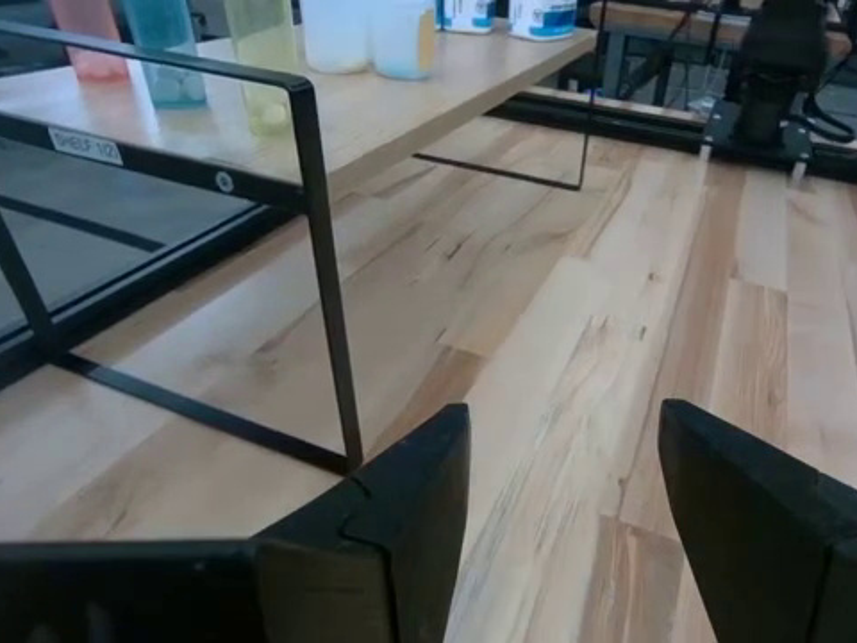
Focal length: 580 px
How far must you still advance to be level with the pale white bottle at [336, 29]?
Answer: 9.8 in
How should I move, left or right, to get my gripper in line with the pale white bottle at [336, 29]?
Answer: Left
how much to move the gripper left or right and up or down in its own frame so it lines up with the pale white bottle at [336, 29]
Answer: Left: 4.1 in, then up: 4.0 in
